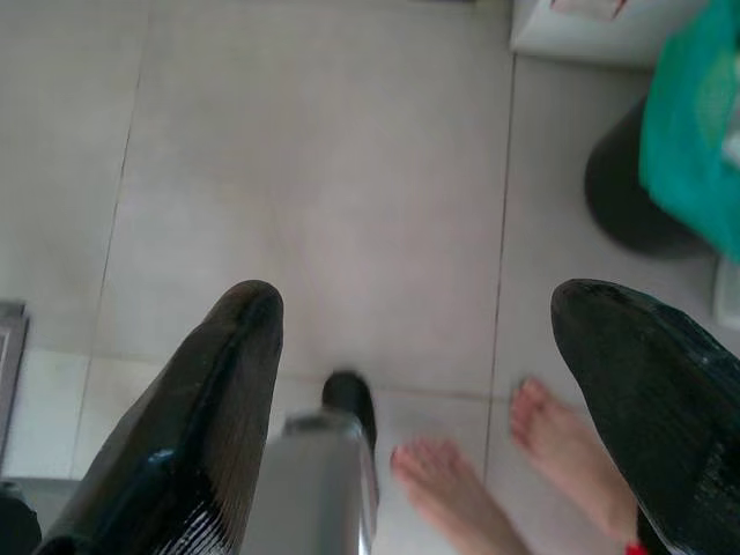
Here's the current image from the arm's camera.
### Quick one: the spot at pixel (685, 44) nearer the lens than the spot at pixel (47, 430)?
Yep.

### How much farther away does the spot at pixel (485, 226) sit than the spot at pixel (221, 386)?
~59.3cm.

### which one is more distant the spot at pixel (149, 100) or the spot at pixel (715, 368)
The spot at pixel (149, 100).

